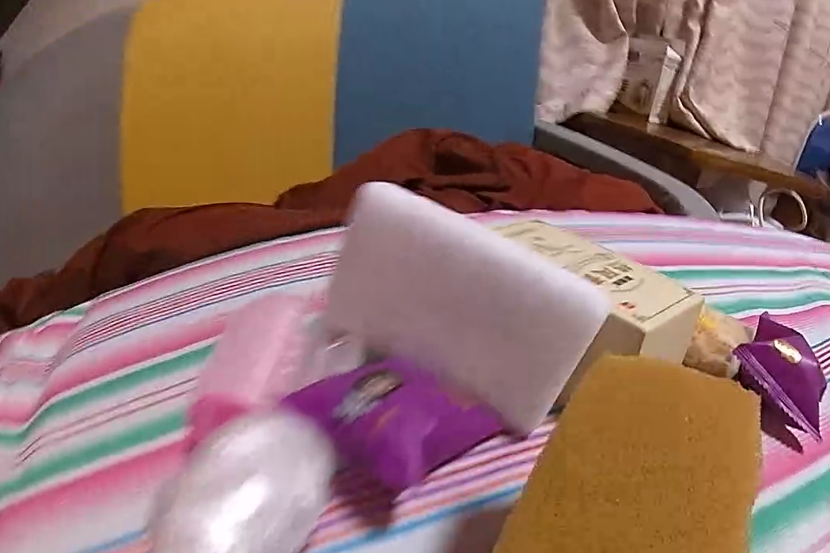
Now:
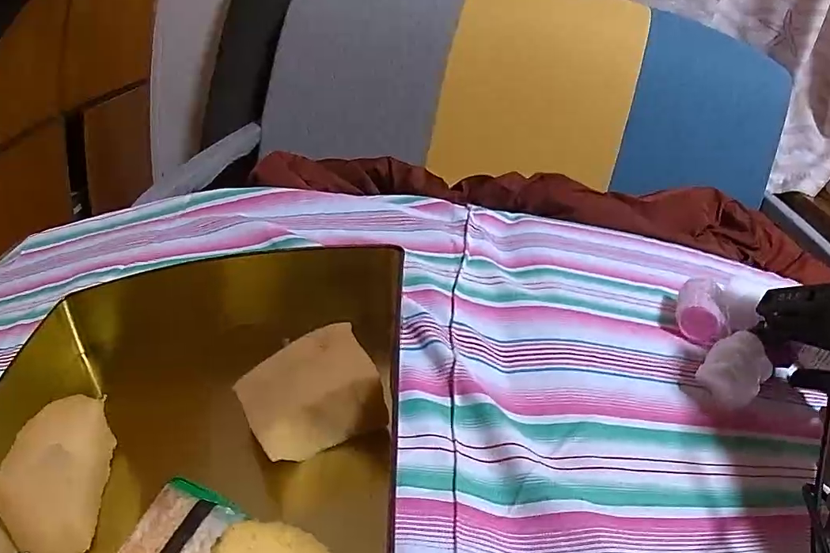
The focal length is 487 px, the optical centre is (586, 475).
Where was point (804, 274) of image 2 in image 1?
[580, 195]
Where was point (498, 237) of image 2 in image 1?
[45, 362]
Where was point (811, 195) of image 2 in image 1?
[601, 111]
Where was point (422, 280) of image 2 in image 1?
out of view
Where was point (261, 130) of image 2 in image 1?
out of view
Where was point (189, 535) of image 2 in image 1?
out of view
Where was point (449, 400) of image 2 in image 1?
out of view
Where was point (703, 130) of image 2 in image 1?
[435, 72]
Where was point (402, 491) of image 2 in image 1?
out of view
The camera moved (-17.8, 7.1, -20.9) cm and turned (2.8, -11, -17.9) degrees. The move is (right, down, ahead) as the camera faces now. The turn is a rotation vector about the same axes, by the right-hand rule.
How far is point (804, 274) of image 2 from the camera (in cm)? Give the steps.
In image 1: (580, 195)
Lens distortion: too large to triangulate
Depth ≈ 71.4 cm
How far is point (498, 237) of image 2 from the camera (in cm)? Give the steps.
In image 1: (45, 362)
Lens distortion: too large to triangulate
Depth ≈ 41.6 cm
